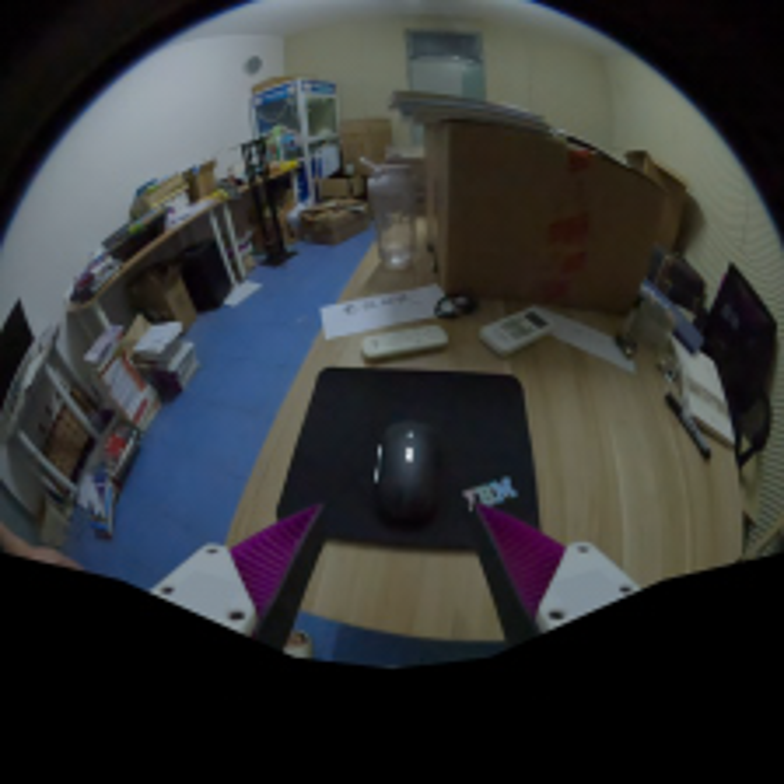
Question: For a 7.7 cm opening, is the dark computer mouse narrow enough?
A: Yes B: No
Answer: A

Question: Is the large cardboard box near [512, 215] or is the dark computer mouse the farther one from the camera?
A: the large cardboard box B: the dark computer mouse
Answer: A

Question: For the log: distance between the dark computer mouse near [411, 456] and the large cardboard box near [512, 215]?
A: 37.2 cm B: 21.0 cm C: 11.9 cm
Answer: A

